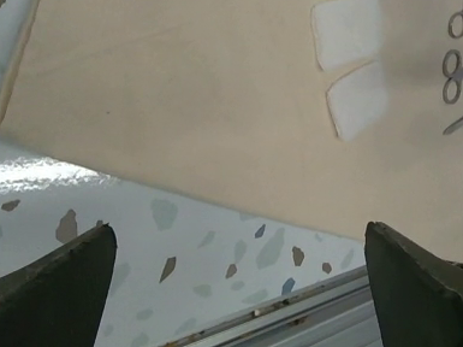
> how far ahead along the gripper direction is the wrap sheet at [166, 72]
approx. 13.4cm
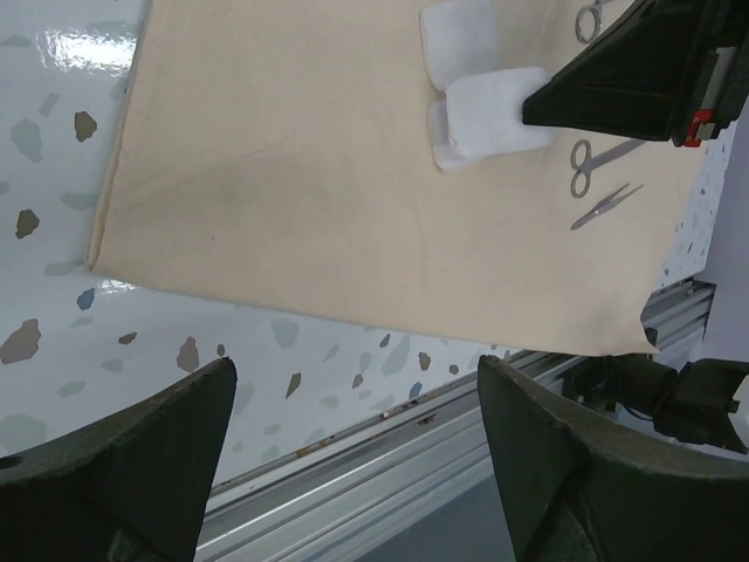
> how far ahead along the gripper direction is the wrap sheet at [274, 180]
approx. 12.8cm
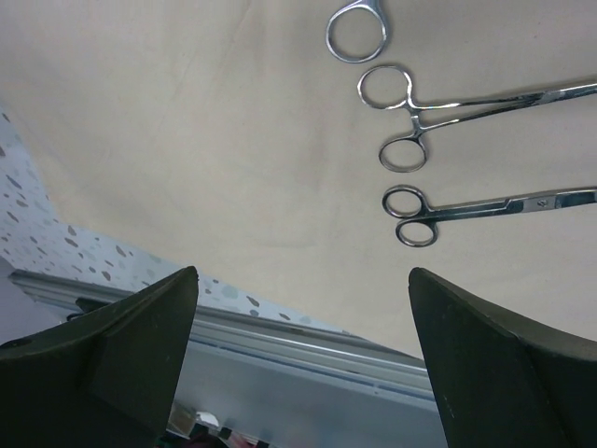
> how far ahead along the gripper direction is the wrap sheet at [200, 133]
approx. 13.6cm
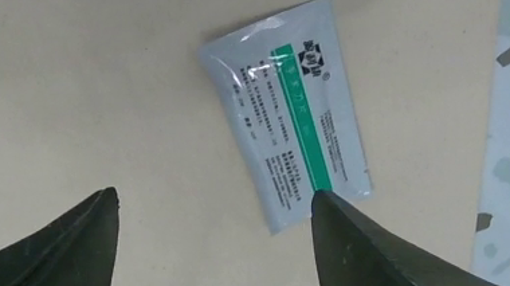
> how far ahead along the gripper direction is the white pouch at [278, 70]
approx. 6.5cm
